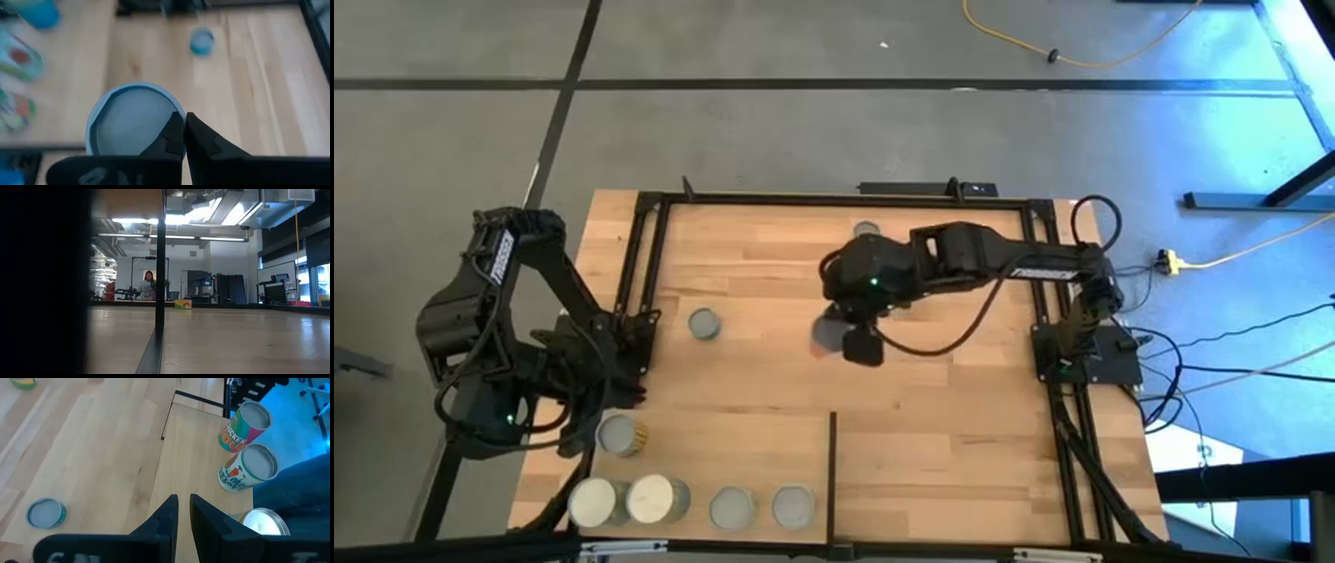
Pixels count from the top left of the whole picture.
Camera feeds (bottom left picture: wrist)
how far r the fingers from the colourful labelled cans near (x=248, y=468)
Around 7 inches to the colourful labelled cans near (x=248, y=468).

